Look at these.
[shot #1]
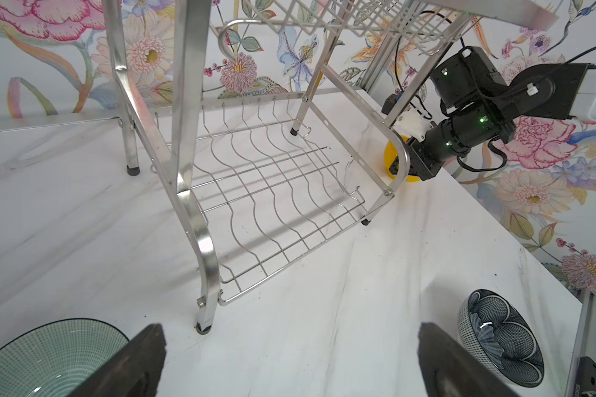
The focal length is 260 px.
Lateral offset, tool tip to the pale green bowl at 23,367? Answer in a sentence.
I'd say 205 millimetres to the left.

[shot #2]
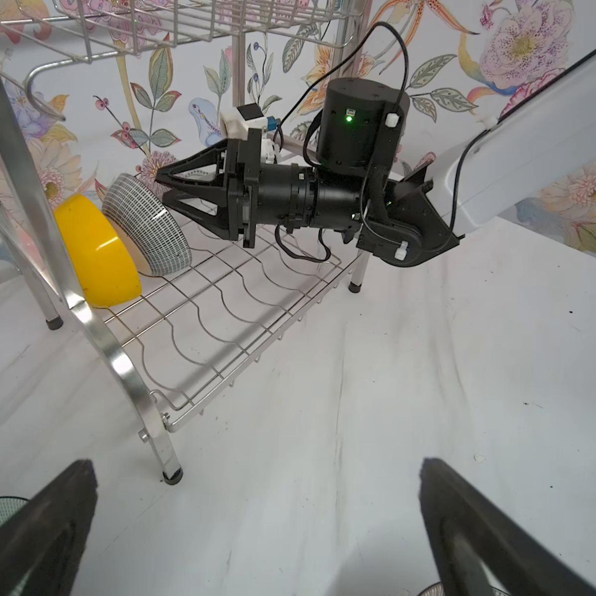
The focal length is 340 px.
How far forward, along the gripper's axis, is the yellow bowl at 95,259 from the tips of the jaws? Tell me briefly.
Around 213 millimetres forward.

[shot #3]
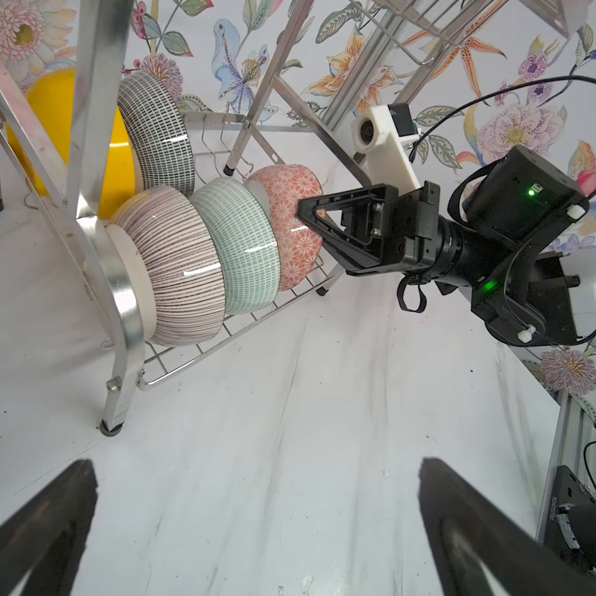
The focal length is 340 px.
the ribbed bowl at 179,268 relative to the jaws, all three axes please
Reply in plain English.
To get to the ribbed bowl at 179,268: 45 millimetres to the left, 7 millimetres up and 126 millimetres forward.

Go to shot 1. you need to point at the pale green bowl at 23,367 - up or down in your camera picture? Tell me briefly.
Down, toward the pale green bowl at 23,367.

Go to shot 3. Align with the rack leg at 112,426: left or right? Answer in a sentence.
The answer is left.

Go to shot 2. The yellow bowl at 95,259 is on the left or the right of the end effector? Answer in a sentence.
That's left.

